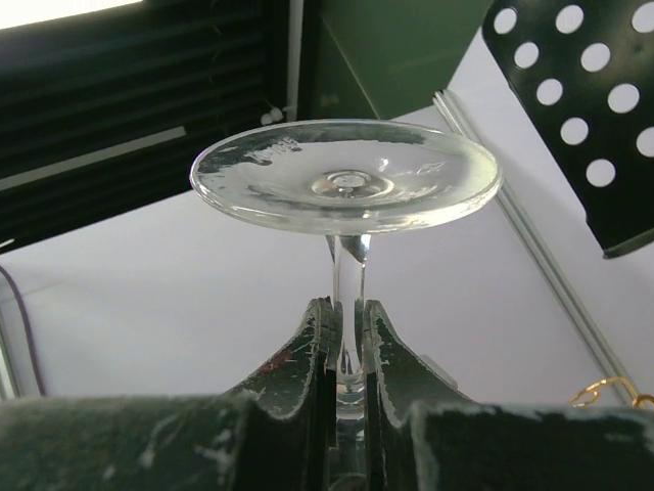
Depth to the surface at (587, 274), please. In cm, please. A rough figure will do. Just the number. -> 85
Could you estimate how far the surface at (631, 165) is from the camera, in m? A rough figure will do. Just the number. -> 0.33
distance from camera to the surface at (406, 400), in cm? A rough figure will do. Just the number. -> 7
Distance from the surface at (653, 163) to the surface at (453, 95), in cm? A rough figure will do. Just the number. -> 77
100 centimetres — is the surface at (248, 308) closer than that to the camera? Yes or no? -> Yes
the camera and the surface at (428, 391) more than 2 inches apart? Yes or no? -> Yes
